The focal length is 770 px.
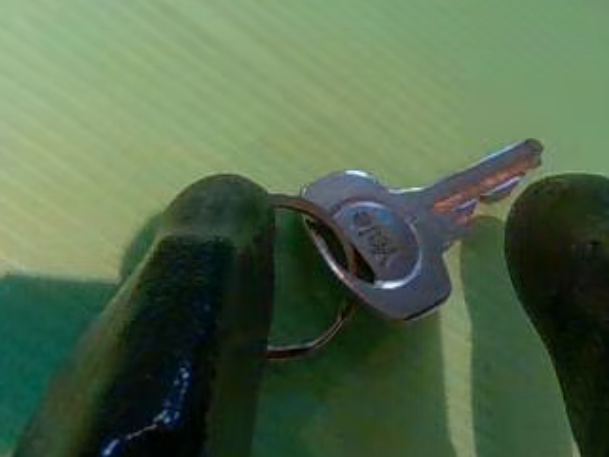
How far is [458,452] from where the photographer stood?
0.113 meters

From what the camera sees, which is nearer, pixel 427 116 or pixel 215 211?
pixel 215 211

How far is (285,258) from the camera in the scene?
11.5 centimetres

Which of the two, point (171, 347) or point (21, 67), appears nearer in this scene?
point (171, 347)

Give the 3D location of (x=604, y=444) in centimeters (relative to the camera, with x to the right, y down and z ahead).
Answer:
(3.0, 2.1, 7.7)

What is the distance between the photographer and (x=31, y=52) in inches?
4.33

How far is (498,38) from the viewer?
0.459 feet

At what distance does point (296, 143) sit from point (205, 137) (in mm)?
14

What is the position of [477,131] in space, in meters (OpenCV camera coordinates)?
(0.030, -0.017, 0.132)

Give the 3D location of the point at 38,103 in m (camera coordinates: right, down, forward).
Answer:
(-0.037, -0.017, 0.108)

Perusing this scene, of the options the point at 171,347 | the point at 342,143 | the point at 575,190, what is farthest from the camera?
the point at 342,143

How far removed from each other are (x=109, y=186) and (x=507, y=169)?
0.063 metres

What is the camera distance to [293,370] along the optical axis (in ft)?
0.357

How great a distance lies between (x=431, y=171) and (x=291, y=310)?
0.034m

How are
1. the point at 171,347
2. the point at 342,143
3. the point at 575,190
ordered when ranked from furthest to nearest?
the point at 342,143 > the point at 575,190 > the point at 171,347

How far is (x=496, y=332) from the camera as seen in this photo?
123mm

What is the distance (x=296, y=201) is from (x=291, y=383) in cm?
2.5

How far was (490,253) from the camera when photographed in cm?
12.9

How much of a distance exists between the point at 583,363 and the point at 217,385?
0.038m

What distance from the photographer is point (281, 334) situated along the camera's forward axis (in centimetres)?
11.1

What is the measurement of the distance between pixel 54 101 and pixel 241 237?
4.0 cm

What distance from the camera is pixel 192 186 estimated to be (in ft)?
0.347
